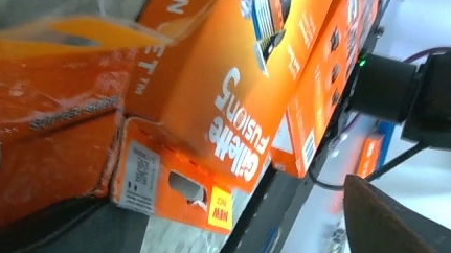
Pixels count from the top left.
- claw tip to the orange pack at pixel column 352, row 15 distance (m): 0.176
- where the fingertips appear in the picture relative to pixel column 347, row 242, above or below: above
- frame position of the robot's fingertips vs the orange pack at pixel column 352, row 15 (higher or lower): lower
